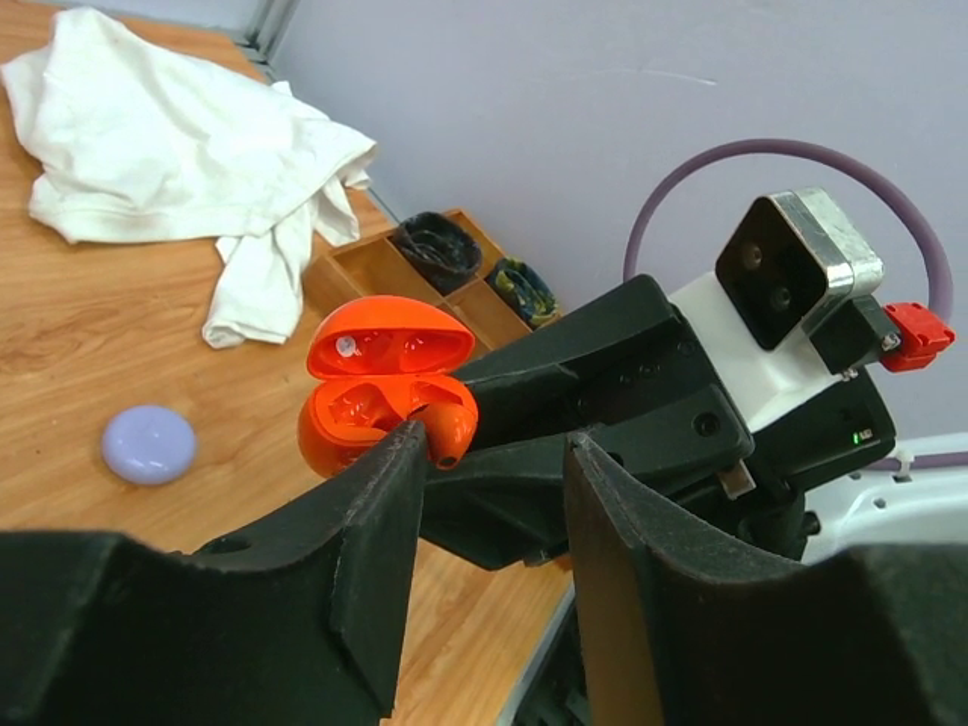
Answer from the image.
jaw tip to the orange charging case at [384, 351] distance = 0.04 metres
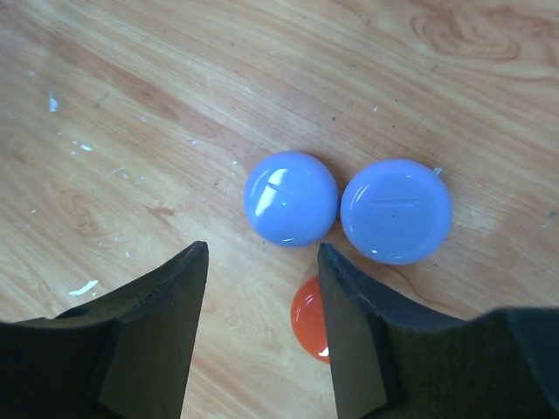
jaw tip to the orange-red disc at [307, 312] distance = 0.05 metres
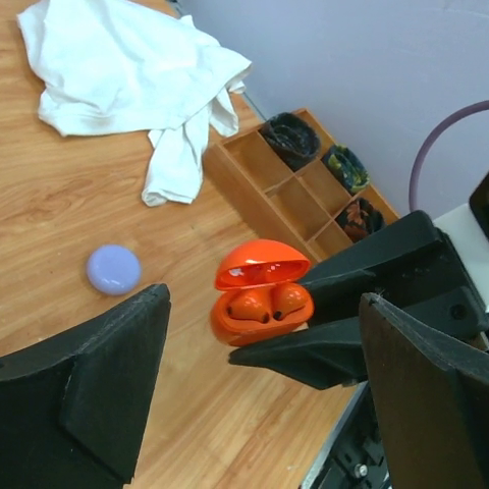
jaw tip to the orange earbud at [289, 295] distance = 0.03 metres
